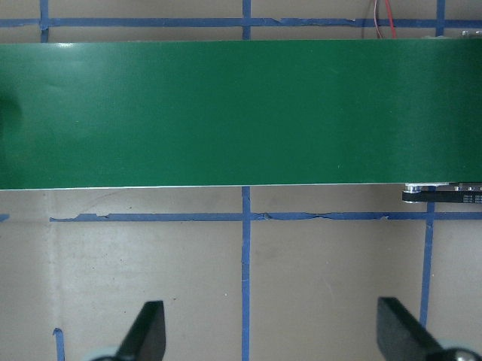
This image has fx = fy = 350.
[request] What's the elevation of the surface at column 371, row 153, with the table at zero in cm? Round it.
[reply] It's 7 centimetres up.
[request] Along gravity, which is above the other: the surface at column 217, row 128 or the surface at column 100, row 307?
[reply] It's the surface at column 217, row 128.
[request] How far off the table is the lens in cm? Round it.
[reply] It's 44 centimetres up.
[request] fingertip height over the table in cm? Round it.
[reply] The drop is 29 centimetres.
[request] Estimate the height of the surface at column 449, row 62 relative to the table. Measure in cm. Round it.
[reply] It's 7 centimetres up.
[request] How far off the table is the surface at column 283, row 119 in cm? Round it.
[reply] It's 7 centimetres up.
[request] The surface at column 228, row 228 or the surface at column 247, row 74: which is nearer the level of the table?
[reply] The surface at column 228, row 228 is lower.
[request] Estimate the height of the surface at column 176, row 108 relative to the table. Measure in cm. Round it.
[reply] It's 7 centimetres up.
